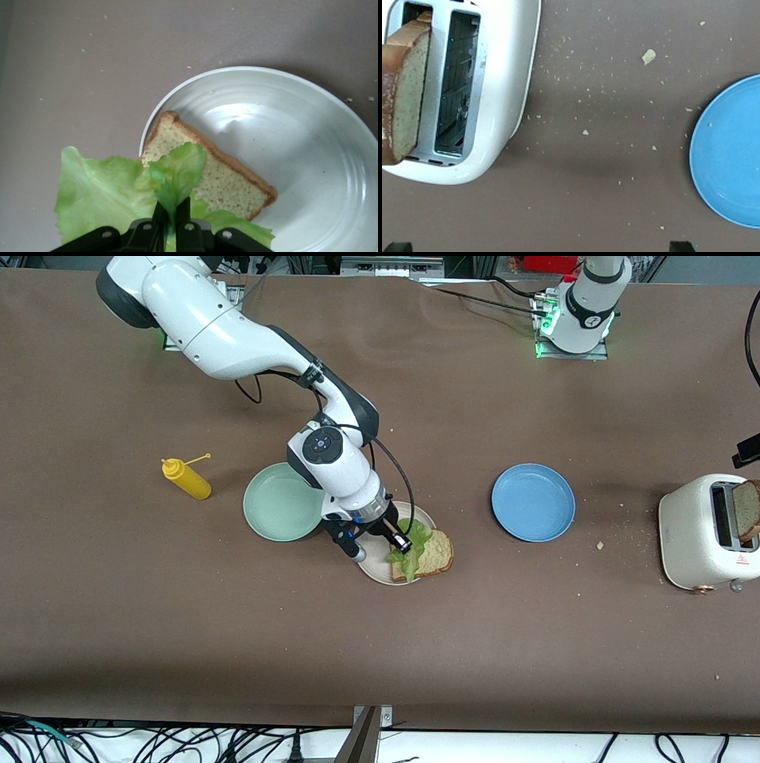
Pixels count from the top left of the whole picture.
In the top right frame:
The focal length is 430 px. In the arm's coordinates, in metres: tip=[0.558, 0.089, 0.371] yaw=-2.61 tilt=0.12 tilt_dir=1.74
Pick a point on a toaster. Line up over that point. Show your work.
Toaster: pixel (460, 70)
Where the gripper would land: (574, 77)
Gap right in the picture ≈ -0.108 m
Gap up in the picture ≈ 0.026 m
Picture right, in the arm's axes = (cos(yaw), sin(yaw)) = (cos(-2.61), sin(-2.61)) = (-0.862, -0.507)
Picture up, in the arm's axes = (-sin(yaw), cos(yaw)) = (0.507, -0.862)
Move = gap right · picture right + gap up · picture up = -0.108 · (-0.862, -0.507) + 0.026 · (0.507, -0.862) = (0.106, 0.032) m
New position = tip + move = (0.558, 0.089) + (0.106, 0.032) = (0.664, 0.121) m
Length of the move = √(0.106² + 0.032²) = 0.111 m
Lined up before the move (within 0.02 m)? 0.111 ≥ 0.02, so no
